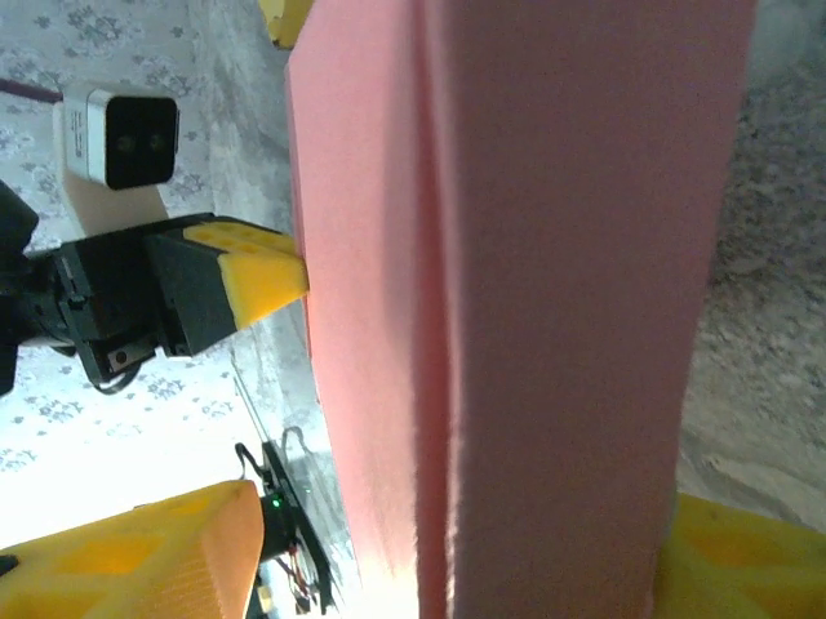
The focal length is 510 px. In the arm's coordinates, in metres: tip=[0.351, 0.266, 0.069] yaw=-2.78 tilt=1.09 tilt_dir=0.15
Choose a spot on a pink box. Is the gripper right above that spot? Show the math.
Pink box: at (516, 259)
Going straight down, the gripper lands at: (623, 428)
Error right in the image ≈ 0.033 m, after correcting for the viewing angle (in raw pixels, the point is left of the landing spot)
Error up in the image ≈ 0.050 m
Image right, in the arm's axes = (cos(yaw), sin(yaw)) = (cos(-2.78), sin(-2.78)) = (-0.935, -0.354)
Image up, in the arm's axes = (-sin(yaw), cos(yaw)) = (0.354, -0.935)
Move = error right × image right + error up × image up = 0.033 × (-0.935, -0.354) + 0.050 × (0.354, -0.935) = (-0.013, -0.058) m
New position = tip + move = (0.351, 0.266) + (-0.013, -0.058) = (0.338, 0.208) m
Distance to move = √((-0.013)² + (-0.058)²) = 0.059 m
Lined up (within 0.02 m)? 0.059 ≥ 0.02, so no
